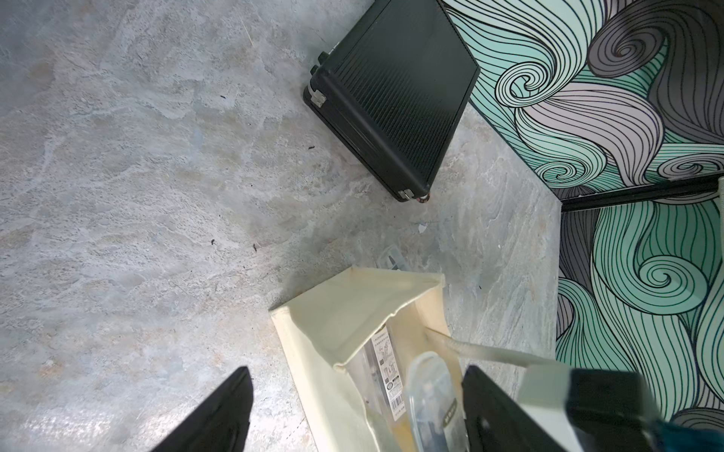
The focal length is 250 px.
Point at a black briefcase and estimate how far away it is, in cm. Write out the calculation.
Pixel: (388, 90)
Endpoints: (351, 30), (452, 136)
Span in the image = sqrt((452 - 351)^2 + (136 - 30)^2) = 146 px
True span ≈ 20.4 cm
Depth = focal length * true span / span in the image = 250 * 20.4 / 146 = 34.9 cm
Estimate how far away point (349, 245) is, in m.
0.36
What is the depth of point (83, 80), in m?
0.23
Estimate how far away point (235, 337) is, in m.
0.27
